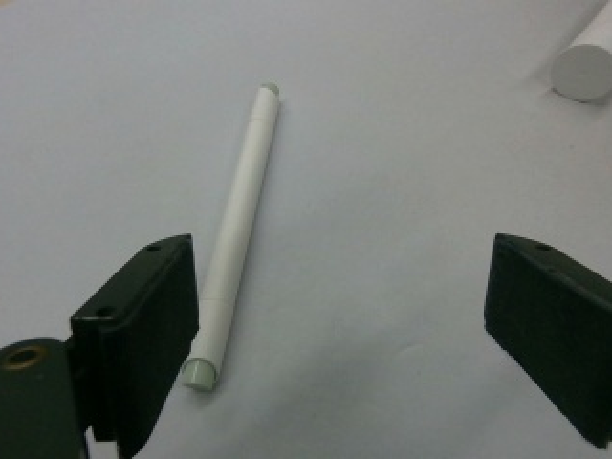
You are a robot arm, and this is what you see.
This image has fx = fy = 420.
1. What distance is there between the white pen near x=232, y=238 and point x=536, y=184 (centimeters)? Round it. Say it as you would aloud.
thirteen centimetres
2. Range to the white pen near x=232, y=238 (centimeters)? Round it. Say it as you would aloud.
seventeen centimetres
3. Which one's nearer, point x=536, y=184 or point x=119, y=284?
point x=119, y=284
